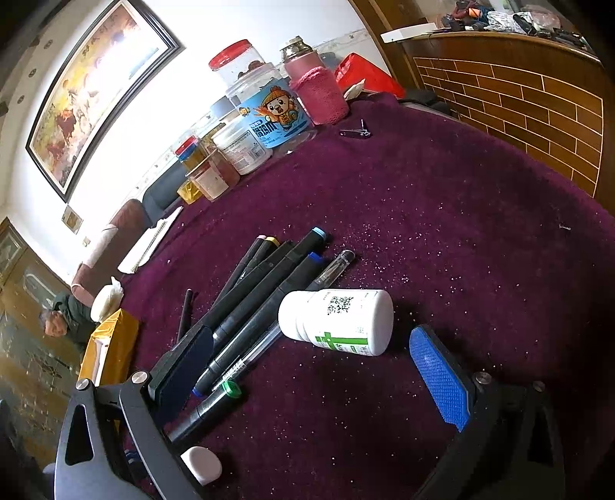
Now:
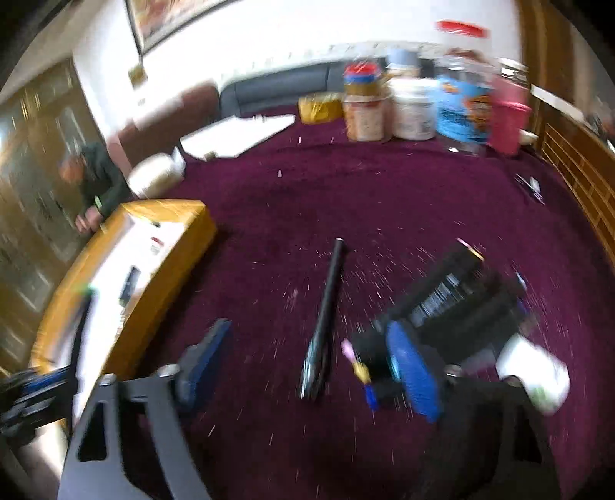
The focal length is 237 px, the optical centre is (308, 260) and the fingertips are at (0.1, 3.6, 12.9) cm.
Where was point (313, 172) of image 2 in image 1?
[188, 245]
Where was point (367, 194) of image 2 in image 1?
[214, 242]
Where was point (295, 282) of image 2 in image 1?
[173, 334]
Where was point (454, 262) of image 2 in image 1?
[248, 260]
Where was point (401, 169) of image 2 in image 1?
[239, 203]
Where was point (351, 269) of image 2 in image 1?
[197, 307]
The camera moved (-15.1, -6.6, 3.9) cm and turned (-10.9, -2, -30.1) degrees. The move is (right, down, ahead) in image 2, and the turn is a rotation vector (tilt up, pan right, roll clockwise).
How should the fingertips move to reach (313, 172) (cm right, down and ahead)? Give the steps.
In image 1: (188, 245)
Lens distortion: too large to triangulate
Depth ≈ 32.0 cm
Right of the camera ≈ 0.7 cm
Down from the camera ≈ -12.5 cm
From the fingertips = (right, down, depth) − fingertips = (0.7, -12.5, 32.0) − (0.1, 3.6, 12.9) = (0.6, -16.1, 19.1) cm
Between the fingers? no
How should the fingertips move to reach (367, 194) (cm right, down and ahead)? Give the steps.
In image 1: (214, 242)
Lens distortion: too large to triangulate
Depth ≈ 26.8 cm
Right of the camera ≈ 7.0 cm
Down from the camera ≈ -7.9 cm
From the fingertips = (right, down, depth) − fingertips = (7.0, -7.9, 26.8) − (0.1, 3.6, 12.9) = (6.9, -11.5, 13.9) cm
Between the fingers? no
